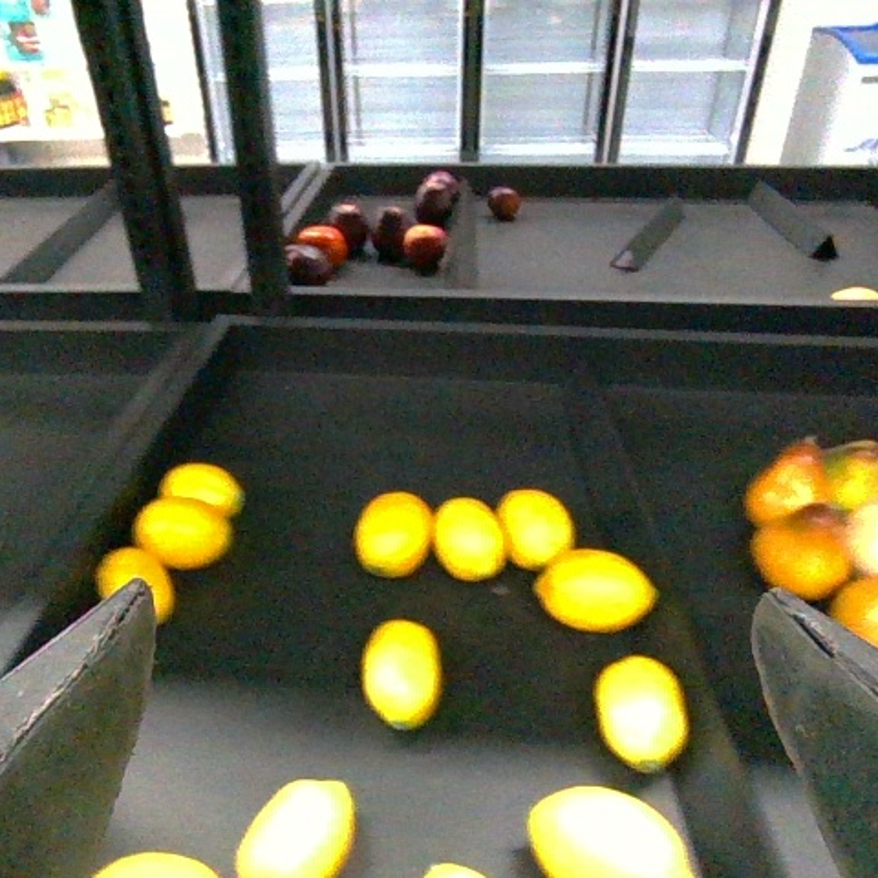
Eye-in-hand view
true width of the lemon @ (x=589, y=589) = 0.08 metres.
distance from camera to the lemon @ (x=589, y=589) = 0.59 metres.
